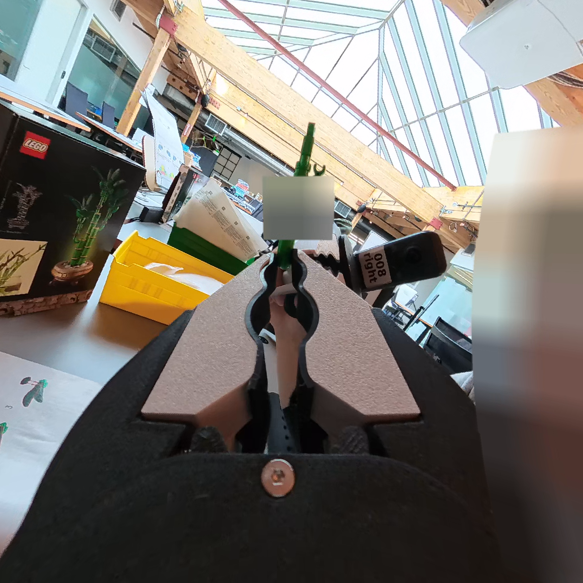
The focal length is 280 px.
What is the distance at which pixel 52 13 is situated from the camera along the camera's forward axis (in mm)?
4398

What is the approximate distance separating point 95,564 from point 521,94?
7.235 m

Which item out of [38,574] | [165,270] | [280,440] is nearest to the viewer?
[38,574]

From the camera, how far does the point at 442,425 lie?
0.209 ft

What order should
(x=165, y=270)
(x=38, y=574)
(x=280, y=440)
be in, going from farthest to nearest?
(x=165, y=270) > (x=280, y=440) > (x=38, y=574)

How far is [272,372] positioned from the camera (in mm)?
650

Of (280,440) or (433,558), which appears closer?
(433,558)

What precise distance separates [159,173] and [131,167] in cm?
98.5

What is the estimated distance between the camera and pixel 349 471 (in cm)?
5.3

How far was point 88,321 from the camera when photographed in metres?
0.470

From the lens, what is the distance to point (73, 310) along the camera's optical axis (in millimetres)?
471

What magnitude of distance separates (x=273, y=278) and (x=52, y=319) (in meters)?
0.471

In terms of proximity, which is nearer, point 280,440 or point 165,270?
point 280,440

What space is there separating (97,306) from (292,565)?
59.3 centimetres

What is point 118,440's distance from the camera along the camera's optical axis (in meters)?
0.060

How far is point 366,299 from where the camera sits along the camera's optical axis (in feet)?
2.456

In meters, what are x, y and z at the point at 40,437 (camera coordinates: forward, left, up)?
(0.288, 0.254, -0.147)

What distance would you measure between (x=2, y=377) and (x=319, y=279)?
0.407 m

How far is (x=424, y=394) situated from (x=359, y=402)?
16 mm

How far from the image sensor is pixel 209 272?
76.2 cm

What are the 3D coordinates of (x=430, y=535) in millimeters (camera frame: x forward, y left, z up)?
(45, -21, -37)

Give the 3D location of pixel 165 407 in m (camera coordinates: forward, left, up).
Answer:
(0.066, 0.029, -0.027)
